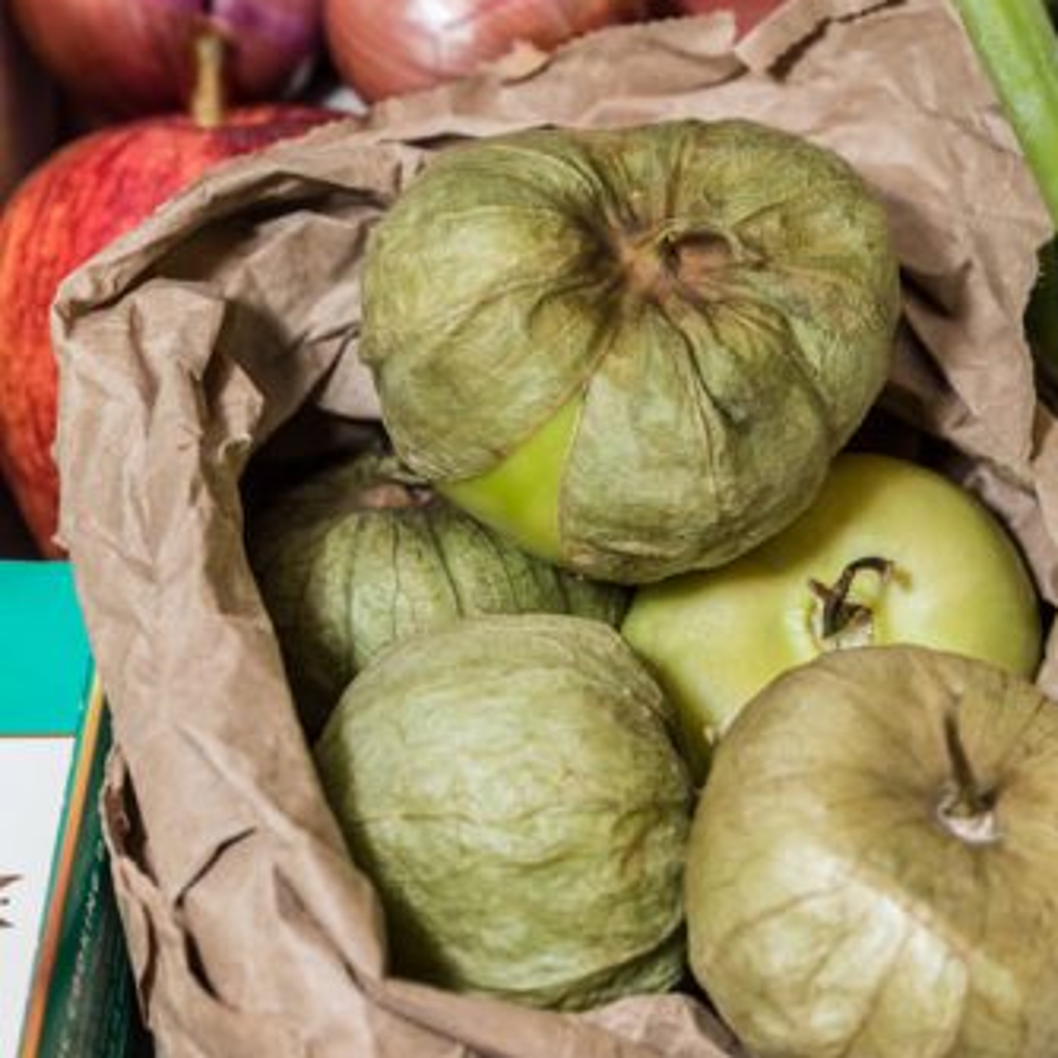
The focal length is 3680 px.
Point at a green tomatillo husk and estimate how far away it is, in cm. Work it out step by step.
Location: (628, 337)
Edge pixels: (369, 356), (894, 312)
Span in pixels = √((894 − 369)² + (356 − 312)²) = 527 px
Physical span ≈ 6.7 cm
Depth = focal length × physical span ÷ span in pixels = 3680 × 6.7 ÷ 527 = 46.8 cm
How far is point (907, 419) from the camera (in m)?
0.519
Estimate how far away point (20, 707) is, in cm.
48.5
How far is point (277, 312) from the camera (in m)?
0.510
